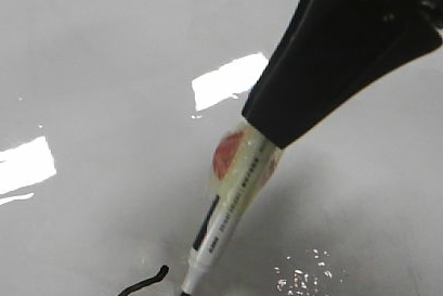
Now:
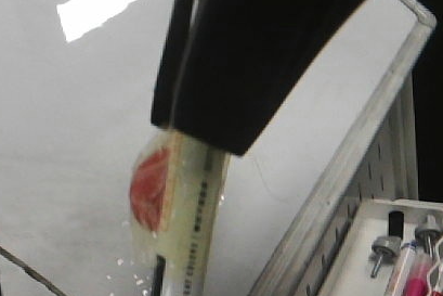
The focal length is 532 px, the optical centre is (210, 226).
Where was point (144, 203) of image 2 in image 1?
moved
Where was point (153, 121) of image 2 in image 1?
moved
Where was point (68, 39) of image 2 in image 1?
hidden
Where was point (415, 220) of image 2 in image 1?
out of view
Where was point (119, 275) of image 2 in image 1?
out of view
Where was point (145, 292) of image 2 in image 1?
out of view
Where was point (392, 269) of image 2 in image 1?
out of view
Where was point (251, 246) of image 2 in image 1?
out of view
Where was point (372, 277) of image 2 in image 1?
out of view
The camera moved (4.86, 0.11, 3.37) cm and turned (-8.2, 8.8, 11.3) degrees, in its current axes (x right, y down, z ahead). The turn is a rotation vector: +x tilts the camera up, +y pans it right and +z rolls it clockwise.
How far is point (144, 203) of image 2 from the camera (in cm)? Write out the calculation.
Match in image 1: it moved, so can't triangulate
Estimated depth ≈ 15.8 cm
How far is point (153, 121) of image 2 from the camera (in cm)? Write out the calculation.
Match in image 1: it moved, so can't triangulate
Estimated depth ≈ 15.6 cm
